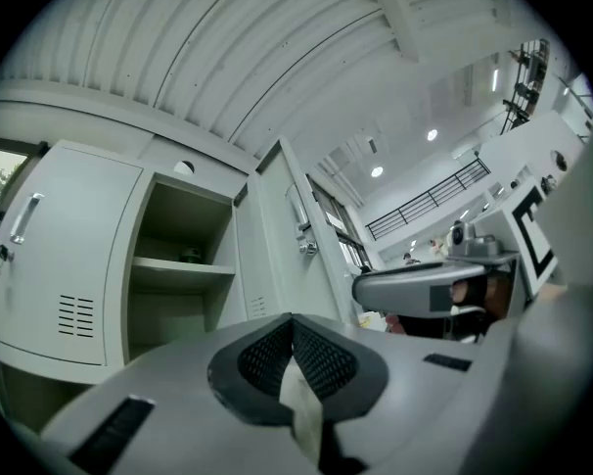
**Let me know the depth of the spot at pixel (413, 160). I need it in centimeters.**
about 453.3 cm

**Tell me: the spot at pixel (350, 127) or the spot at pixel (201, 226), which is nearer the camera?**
the spot at pixel (201, 226)

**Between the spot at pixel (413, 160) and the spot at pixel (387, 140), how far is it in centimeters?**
about 184.8 cm

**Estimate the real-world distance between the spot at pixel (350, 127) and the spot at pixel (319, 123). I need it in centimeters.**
about 28.3 cm

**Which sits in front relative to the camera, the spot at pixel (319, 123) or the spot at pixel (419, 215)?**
the spot at pixel (319, 123)

